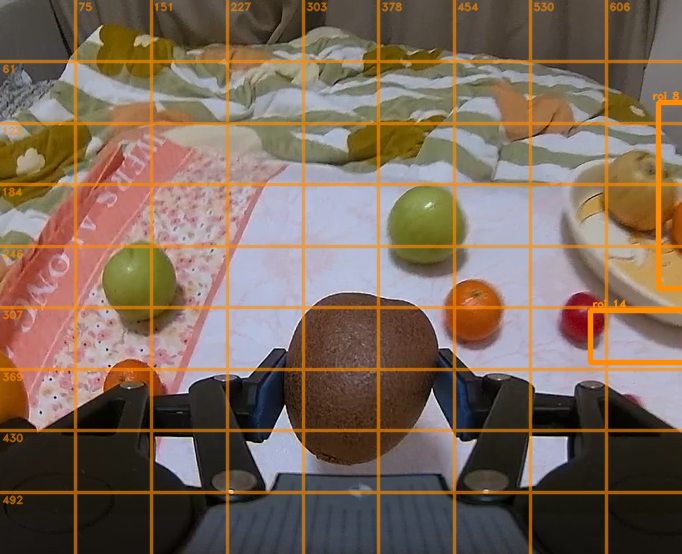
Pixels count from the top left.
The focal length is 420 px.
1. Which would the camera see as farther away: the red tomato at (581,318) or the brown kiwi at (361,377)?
The red tomato
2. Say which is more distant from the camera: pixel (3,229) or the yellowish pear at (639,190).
Pixel (3,229)
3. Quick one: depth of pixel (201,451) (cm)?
6.8 centimeters
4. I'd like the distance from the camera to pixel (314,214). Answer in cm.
34.9 centimeters
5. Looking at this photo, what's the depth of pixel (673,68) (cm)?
86.3 centimeters
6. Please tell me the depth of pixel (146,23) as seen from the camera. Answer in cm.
119.7 centimeters
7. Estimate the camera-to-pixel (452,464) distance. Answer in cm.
20.4 centimeters
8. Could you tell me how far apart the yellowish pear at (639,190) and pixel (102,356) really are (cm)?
42.4 centimeters
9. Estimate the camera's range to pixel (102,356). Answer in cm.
25.6 centimeters
